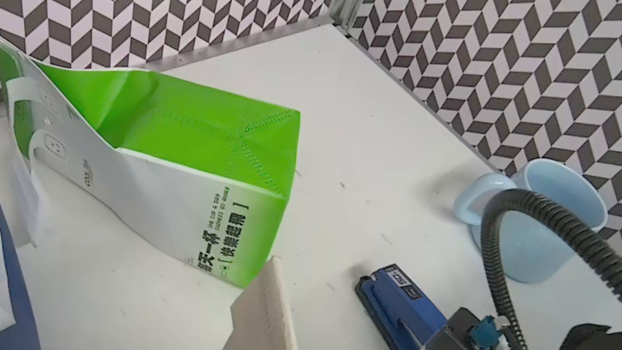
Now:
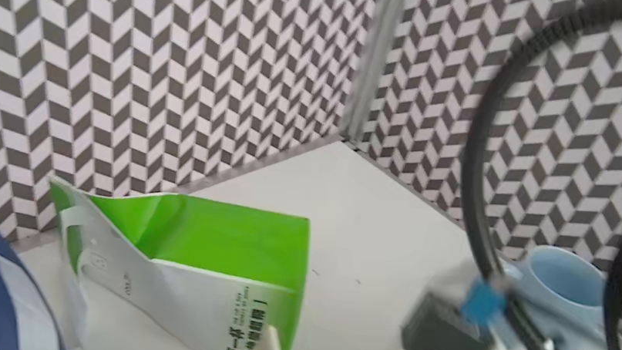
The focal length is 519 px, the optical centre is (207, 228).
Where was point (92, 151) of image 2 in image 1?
[46, 10]
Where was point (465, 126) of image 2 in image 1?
[470, 17]
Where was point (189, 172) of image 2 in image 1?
[161, 46]
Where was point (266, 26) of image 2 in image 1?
out of view
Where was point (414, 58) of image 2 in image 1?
out of view
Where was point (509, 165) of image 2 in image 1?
[511, 66]
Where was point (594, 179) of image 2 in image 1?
[601, 88]
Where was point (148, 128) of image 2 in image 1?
out of view
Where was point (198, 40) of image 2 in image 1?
out of view
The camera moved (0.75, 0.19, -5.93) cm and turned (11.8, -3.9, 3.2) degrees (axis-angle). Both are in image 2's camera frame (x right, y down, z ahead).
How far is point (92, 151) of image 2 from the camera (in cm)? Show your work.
In image 1: (46, 10)
Lens distortion: small, but non-square pixels can throw off triangulation
Depth ≈ 60.9 cm
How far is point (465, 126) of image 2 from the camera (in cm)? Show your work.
In image 1: (470, 17)
Lens distortion: small, but non-square pixels can throw off triangulation
Depth ≈ 75.3 cm
